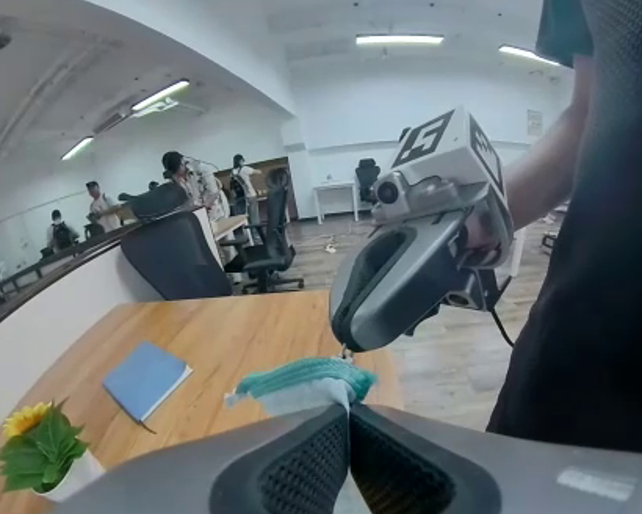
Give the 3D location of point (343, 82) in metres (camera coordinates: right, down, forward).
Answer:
(0.341, -3.256, 3.927)

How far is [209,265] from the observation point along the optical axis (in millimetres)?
1274

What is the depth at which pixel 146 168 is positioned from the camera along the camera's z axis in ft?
15.05

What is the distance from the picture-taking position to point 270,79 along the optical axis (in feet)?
9.90

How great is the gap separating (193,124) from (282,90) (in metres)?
2.22

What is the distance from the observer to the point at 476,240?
0.484 feet

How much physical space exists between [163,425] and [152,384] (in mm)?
113

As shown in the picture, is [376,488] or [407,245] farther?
[407,245]

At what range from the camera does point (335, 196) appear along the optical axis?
483.3 centimetres

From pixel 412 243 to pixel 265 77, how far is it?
3.73m

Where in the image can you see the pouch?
[306,383]

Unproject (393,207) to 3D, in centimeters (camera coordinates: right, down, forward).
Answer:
(5.7, -4.0, 18.1)

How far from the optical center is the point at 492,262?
14.3cm

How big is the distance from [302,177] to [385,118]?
1.97 meters

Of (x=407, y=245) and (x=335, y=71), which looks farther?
(x=335, y=71)

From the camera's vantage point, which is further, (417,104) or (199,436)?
(417,104)

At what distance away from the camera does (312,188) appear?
4.83 m

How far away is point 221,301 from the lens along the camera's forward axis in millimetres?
705
